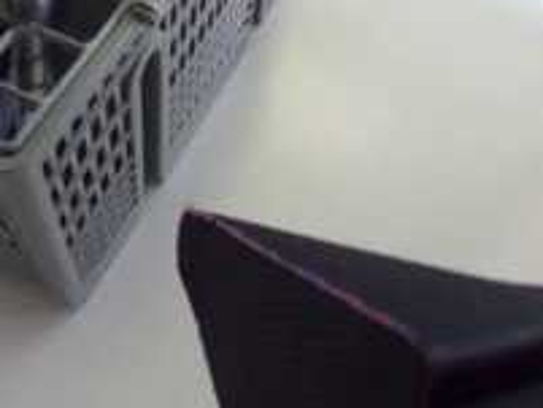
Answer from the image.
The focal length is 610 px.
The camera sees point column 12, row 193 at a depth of 13.3 centimeters.
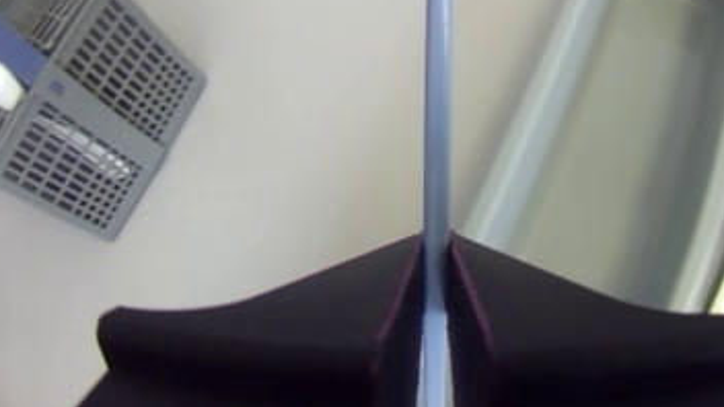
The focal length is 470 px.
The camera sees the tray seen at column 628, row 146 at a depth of 20.4 centimeters.
